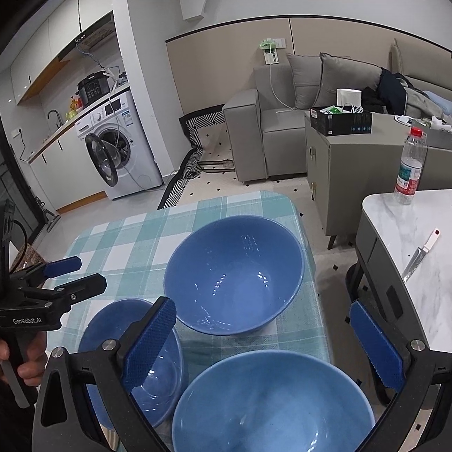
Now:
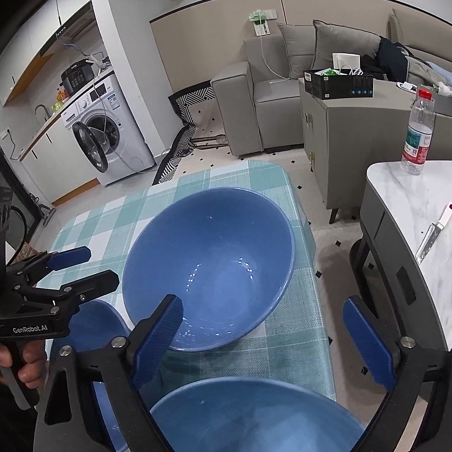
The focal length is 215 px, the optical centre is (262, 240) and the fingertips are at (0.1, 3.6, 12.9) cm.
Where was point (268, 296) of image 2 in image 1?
[282, 299]
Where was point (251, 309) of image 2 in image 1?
[267, 311]
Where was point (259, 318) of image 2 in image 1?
[272, 316]
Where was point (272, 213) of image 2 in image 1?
[285, 237]
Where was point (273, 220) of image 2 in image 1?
[286, 242]
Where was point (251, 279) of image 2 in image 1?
[267, 288]
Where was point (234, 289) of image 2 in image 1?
[252, 295]
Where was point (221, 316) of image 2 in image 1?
[241, 315]
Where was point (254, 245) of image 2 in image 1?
[268, 261]
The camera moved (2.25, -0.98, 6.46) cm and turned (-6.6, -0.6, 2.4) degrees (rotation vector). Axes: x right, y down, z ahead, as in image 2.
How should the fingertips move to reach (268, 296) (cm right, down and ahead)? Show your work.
Match in image 1: (282, 299)
Lens distortion: too large to triangulate
Estimated depth ≈ 19.0 cm
Right of the camera ≈ 0.5 cm
Down from the camera ≈ 5.1 cm
Offset = (right, down, depth) - fingertips = (0.5, 5.1, 19.0) - (0.1, 3.6, 12.9) = (0.4, 1.5, 6.1) cm
Between the fingers? no
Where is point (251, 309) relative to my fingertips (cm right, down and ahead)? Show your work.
Match in image 1: (267, 311)
Lens distortion: small
With the camera's turn undone = (267, 311) rotated by (6.6, 0.6, -2.4) degrees = (271, 284)
Shift in y = 284 - 309 = -25 px
Pixels from centre = 284 - 240 = 44 px
Depth = (focal length × move down - pixels from centre × move ahead) / shift = (215 × (-0.98) - 44 × 6.46) / (-25) = (-210.7 - 284.24) / (-25) = -494.94 / (-25) = 19.8 cm
Right of the camera ≈ -1.0 cm
Down from the camera ≈ 6.7 cm
Offset = (right, down, depth) - fingertips = (-1.0, 6.7, 19.8) - (0.1, 3.6, 12.9) = (-1.1, 3.1, 6.9) cm
Between the fingers? no
